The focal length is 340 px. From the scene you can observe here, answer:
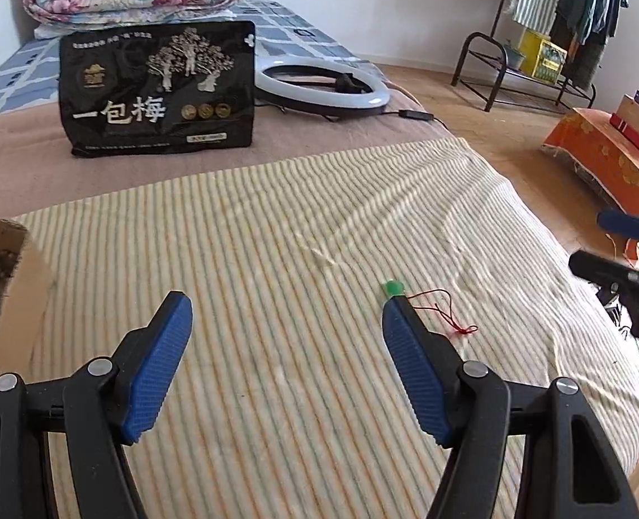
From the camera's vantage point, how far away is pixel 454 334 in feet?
0.927

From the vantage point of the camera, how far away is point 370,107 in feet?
1.606

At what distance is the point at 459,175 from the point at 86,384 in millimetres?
481

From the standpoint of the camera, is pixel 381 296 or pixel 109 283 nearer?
pixel 109 283

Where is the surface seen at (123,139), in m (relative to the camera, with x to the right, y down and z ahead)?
(-0.228, -0.135, 0.336)

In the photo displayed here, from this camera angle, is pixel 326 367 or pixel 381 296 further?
pixel 381 296

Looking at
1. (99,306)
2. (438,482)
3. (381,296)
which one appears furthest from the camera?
(381,296)

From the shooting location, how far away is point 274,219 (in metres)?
0.325

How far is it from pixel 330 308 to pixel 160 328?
0.196m

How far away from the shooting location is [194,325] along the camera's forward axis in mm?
241

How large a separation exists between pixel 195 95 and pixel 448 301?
34.4cm

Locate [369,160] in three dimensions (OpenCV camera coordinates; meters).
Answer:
(0.066, -0.127, 0.430)

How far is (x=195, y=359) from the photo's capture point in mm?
226

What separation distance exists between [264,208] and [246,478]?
24.4 centimetres

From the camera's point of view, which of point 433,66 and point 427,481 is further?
point 433,66

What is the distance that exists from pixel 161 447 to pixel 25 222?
257 mm

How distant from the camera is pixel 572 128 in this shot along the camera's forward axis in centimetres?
123.0

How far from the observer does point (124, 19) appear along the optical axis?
0.749 m

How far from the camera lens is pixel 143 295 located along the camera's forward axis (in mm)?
246

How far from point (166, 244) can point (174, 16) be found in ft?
3.207

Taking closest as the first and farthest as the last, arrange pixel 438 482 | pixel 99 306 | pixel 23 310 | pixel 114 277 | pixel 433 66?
1. pixel 23 310
2. pixel 438 482
3. pixel 99 306
4. pixel 114 277
5. pixel 433 66

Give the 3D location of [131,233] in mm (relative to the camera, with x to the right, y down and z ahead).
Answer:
(-170, -19, 278)

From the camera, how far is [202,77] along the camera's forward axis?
0.331 m
